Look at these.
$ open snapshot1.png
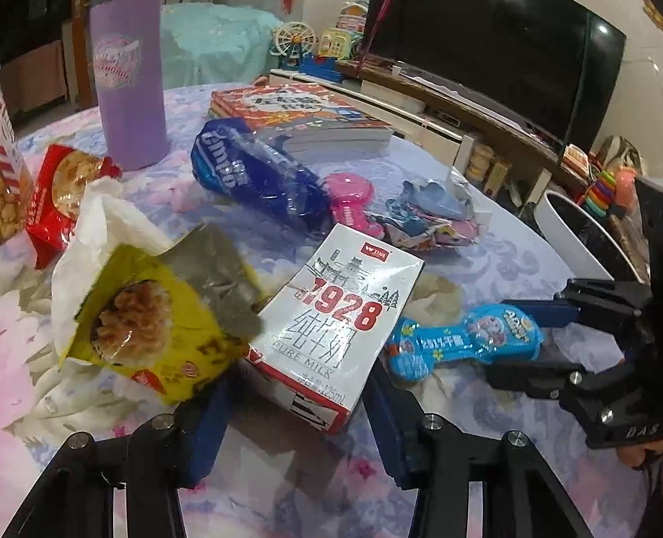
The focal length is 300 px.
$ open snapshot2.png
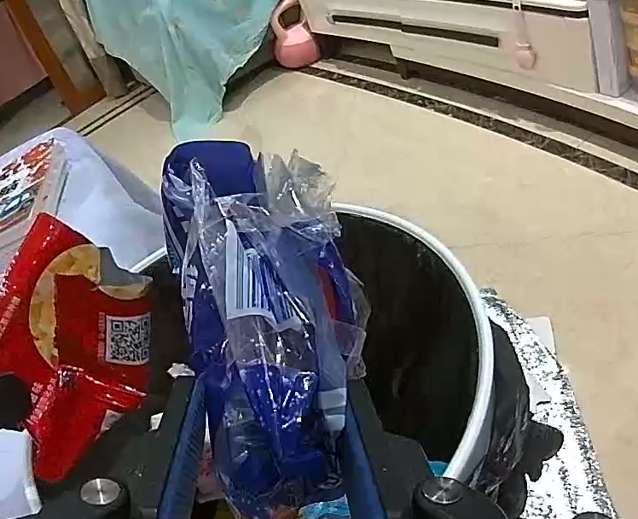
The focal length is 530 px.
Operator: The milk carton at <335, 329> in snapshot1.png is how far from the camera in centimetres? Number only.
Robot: 10.6
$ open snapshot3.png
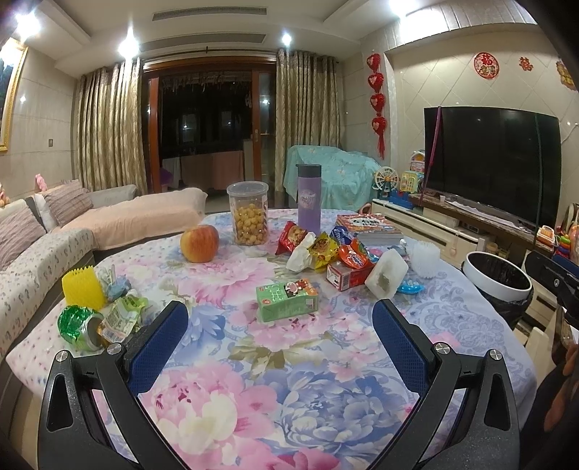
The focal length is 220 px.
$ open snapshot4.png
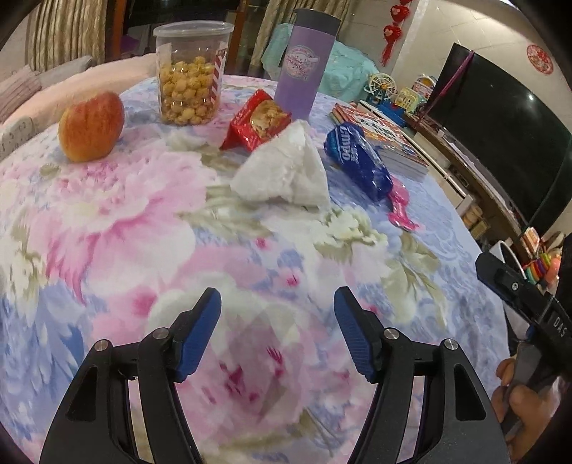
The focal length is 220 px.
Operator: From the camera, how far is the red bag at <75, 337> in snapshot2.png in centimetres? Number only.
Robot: 15.6
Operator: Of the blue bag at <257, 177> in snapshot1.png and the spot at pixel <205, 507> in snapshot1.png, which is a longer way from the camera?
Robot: blue bag at <257, 177> in snapshot1.png
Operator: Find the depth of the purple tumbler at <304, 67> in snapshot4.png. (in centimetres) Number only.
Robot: 23.1
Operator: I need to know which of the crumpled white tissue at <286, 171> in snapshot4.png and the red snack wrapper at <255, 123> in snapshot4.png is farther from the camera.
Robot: red snack wrapper
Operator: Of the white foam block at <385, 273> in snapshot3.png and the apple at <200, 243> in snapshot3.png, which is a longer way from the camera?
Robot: apple
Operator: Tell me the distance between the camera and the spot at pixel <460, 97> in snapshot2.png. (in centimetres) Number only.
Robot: 132.3
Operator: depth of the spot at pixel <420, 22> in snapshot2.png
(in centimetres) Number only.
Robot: 126.2
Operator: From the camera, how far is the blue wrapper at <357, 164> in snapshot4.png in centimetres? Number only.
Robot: 22.8
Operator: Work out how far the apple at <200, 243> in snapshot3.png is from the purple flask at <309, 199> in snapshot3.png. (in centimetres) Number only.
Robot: 28.2
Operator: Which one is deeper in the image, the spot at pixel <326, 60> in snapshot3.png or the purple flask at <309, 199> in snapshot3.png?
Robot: spot at pixel <326, 60> in snapshot3.png
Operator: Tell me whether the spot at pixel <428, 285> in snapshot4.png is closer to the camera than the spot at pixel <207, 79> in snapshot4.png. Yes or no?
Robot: yes
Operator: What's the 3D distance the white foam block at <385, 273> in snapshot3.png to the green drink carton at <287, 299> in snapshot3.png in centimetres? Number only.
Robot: 15.8
